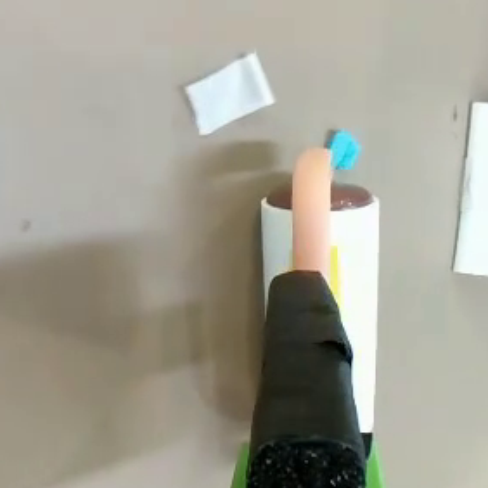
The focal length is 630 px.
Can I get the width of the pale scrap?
About 2.1 cm, judging by the image.
